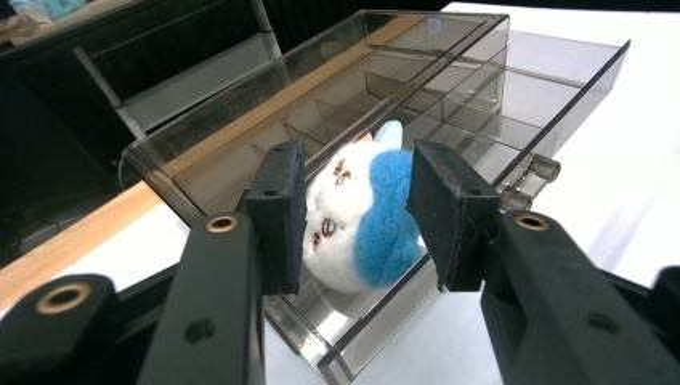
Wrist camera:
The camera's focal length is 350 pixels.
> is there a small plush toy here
Yes
